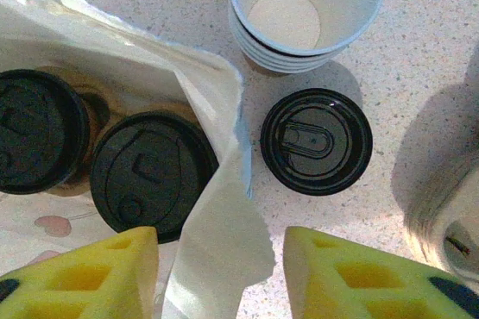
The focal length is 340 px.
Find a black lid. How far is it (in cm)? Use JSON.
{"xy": [316, 140], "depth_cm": 29.6}
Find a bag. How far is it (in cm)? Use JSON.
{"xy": [5, 19], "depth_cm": 20.1}
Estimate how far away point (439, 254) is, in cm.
23.5
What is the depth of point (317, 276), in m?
0.066
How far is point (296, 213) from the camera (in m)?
0.318
